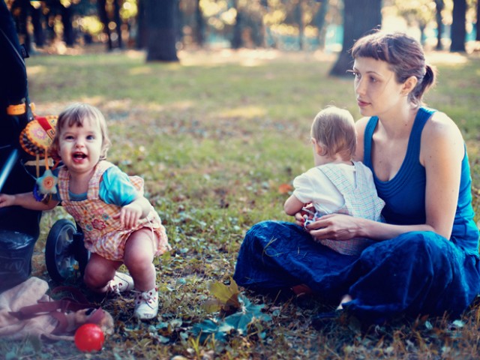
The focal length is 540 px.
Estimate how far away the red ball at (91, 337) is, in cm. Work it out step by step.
Edges: (74, 337), (104, 337)
Physical size ≈ 13.6 cm
Apparent size = 104 − 74 = 30 px
Depth = focal length × physical size / apparent size = 540 × 13.6 / 30 = 244.8 cm
